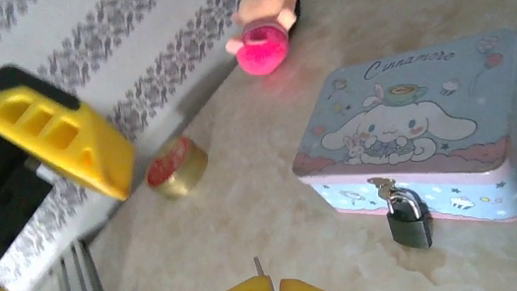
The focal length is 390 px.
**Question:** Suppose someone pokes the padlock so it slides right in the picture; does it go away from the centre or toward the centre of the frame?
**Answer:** away from the centre

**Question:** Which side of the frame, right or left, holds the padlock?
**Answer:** right

